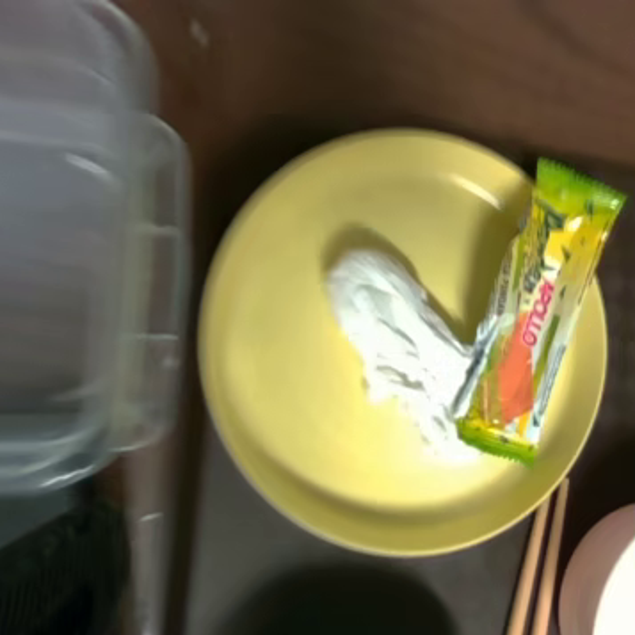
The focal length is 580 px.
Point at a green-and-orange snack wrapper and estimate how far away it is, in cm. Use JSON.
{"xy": [552, 255], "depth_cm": 25.8}
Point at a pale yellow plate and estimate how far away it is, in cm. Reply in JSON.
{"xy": [406, 192], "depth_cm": 26.8}
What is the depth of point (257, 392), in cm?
24.6
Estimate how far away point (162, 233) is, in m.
0.24
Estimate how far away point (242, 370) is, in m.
0.24
